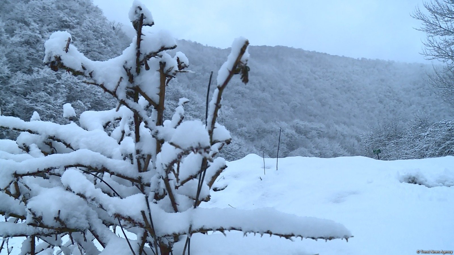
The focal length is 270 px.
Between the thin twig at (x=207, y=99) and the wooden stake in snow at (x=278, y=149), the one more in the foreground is the thin twig.
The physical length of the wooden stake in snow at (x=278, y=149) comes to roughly 0.4m.
